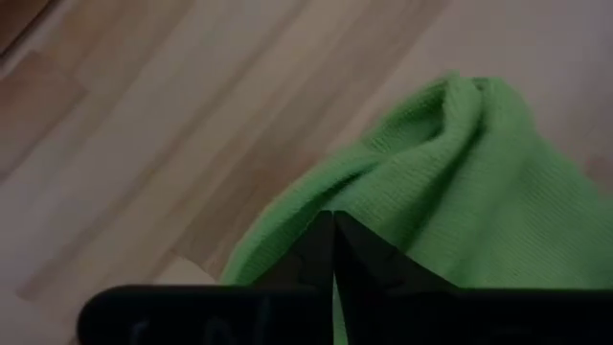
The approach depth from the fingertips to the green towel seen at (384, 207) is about 0.4 inches.
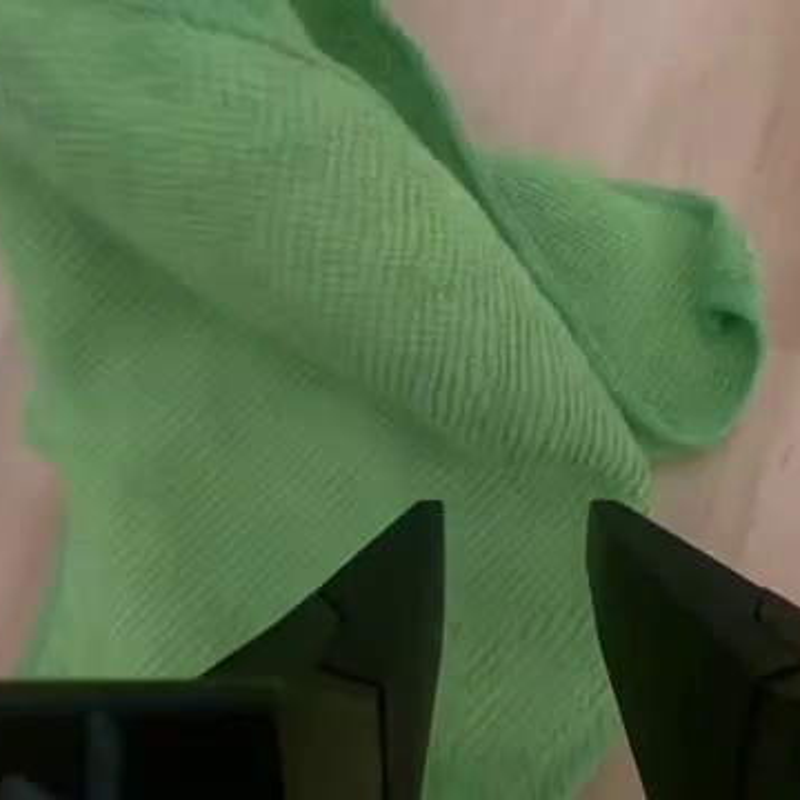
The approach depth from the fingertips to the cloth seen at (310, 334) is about 1.7 inches.
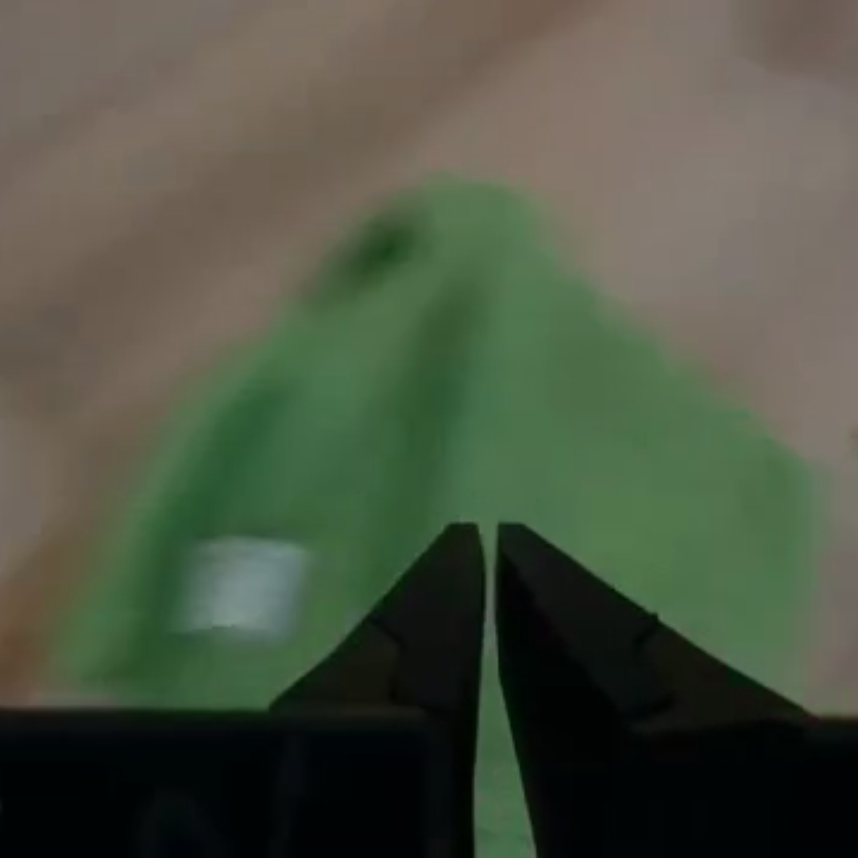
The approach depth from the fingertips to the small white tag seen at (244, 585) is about 2.8 inches.
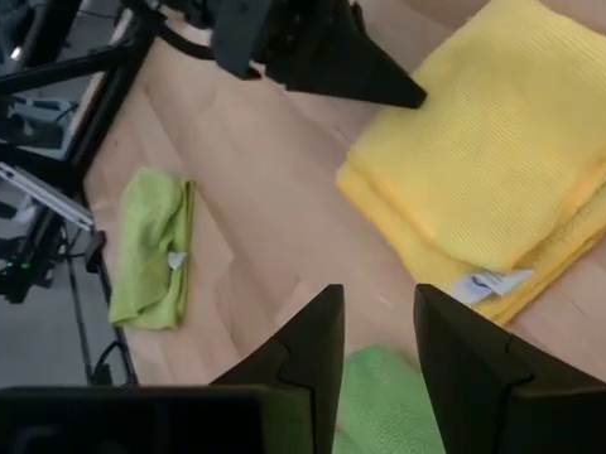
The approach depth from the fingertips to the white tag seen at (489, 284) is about 3.8 inches.
